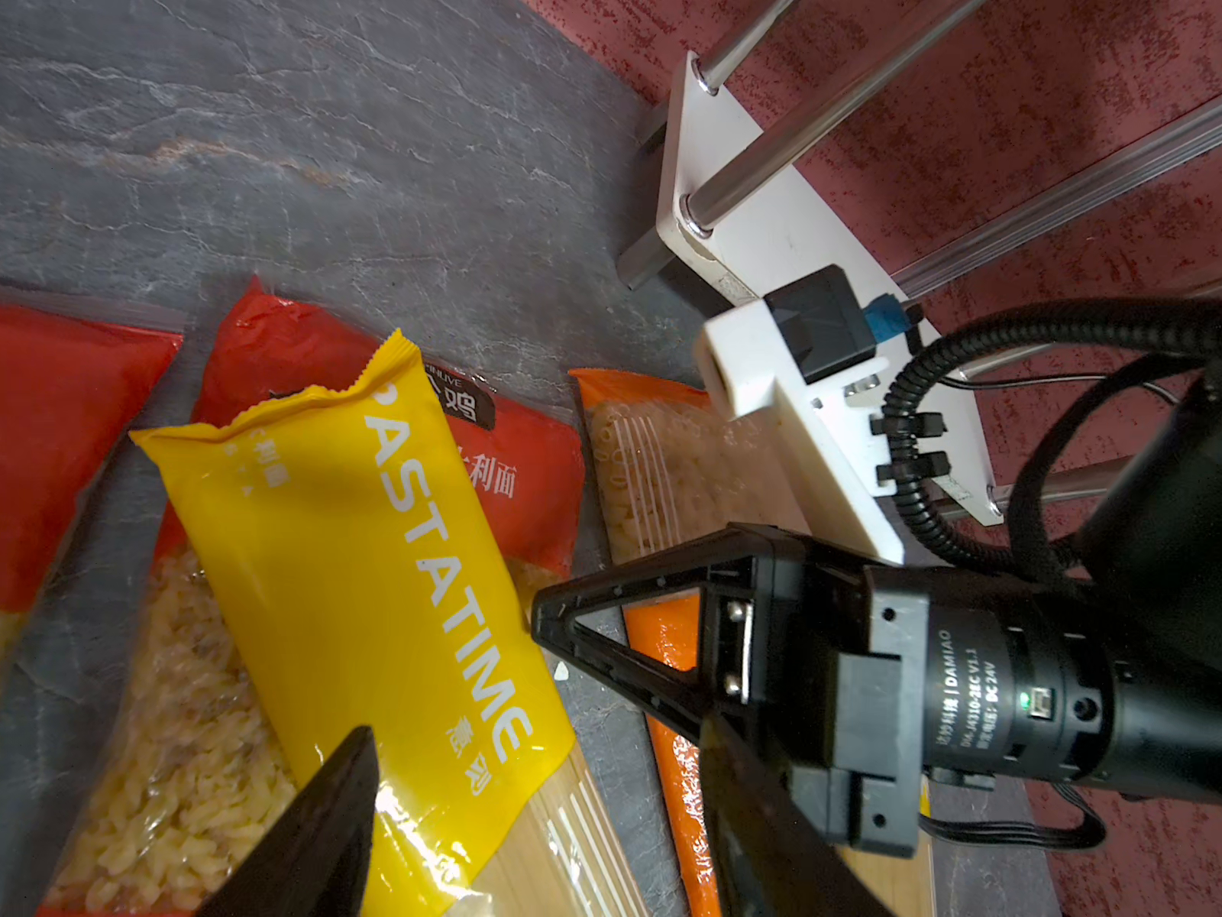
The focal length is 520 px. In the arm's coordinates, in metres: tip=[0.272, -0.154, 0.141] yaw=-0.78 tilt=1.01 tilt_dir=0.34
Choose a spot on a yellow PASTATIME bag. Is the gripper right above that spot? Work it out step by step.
Yellow PASTATIME bag: at (323, 498)
Going straight down, the gripper lands at: (399, 732)
Error right in the picture ≈ -0.030 m
Error up in the picture ≈ 0.057 m
Picture right, in the arm's axes = (cos(yaw), sin(yaw)) = (cos(-0.78), sin(-0.78)) = (0.711, -0.703)
Picture up, in the arm's axes = (-sin(yaw), cos(yaw)) = (0.703, 0.711)
Move = error right * picture right + error up * picture up = -0.030 * (0.711, -0.703) + 0.057 * (0.703, 0.711) = (0.019, 0.062) m
New position = tip + move = (0.272, -0.154) + (0.019, 0.062) = (0.291, -0.092) m
Distance to move = sqrt(0.019^2 + 0.062^2) = 0.065 m
Lined up (within 0.02 m)? 0.065 >= 0.02, so no
